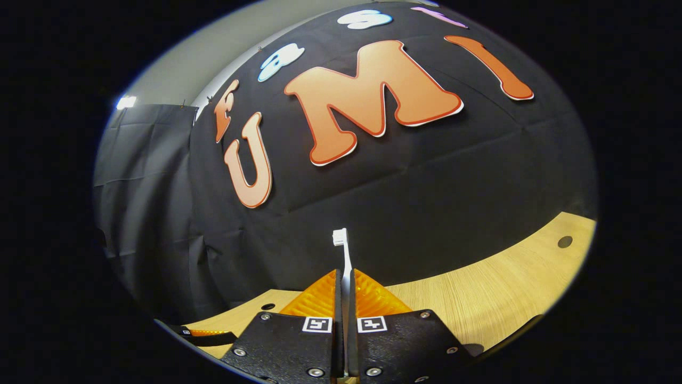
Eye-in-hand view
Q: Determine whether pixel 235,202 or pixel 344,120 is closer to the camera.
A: pixel 344,120
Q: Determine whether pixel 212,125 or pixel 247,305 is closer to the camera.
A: pixel 247,305
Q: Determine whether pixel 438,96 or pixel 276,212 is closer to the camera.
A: pixel 438,96
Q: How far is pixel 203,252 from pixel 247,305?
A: 0.457m
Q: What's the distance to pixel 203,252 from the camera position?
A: 0.610m
